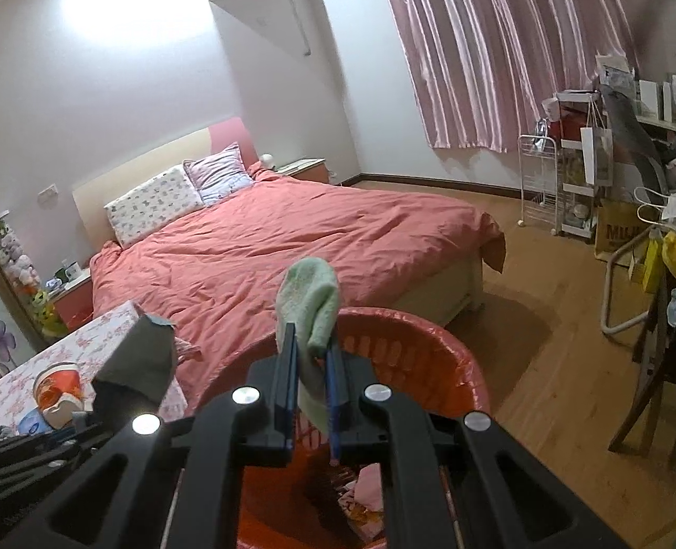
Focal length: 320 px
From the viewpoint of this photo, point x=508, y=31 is 1.4 m away.
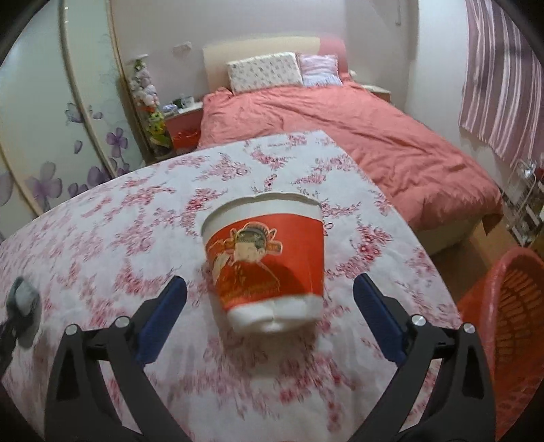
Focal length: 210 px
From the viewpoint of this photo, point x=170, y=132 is 1.7 m away.
